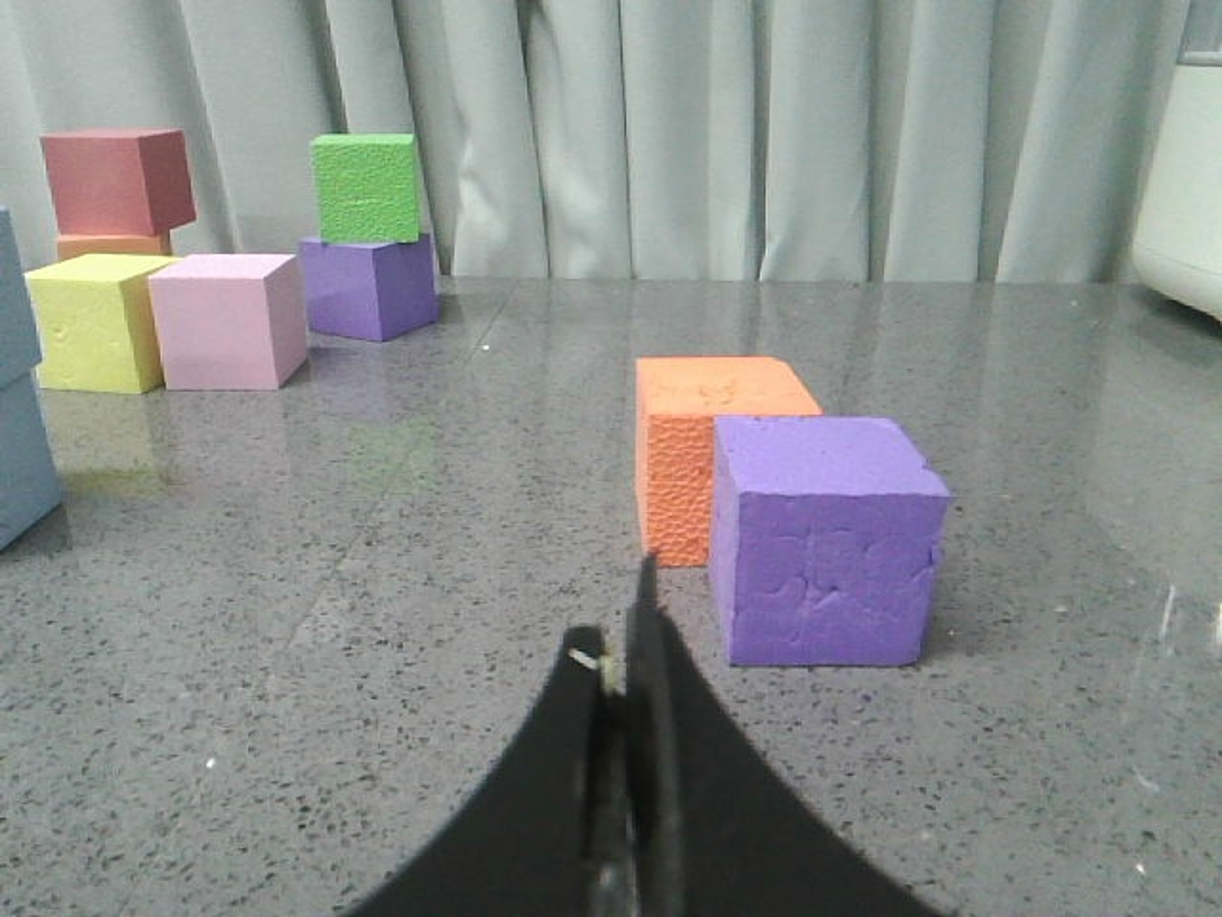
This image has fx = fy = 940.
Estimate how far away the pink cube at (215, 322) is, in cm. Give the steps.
Real span ≈ 8.0 cm
Edges: (155, 322), (306, 322)
Apparent span = 306 − 155 = 151 px
Depth = focal length × real span ÷ apparent span = 940 × 8.0 ÷ 151 = 49.8 cm
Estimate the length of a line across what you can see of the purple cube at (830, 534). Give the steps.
Real span ≈ 8.0 cm
Edges: (830, 417), (830, 665)
Apparent span = 665 − 417 = 248 px
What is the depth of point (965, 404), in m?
0.497
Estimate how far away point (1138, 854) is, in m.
0.218
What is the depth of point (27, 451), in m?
0.365
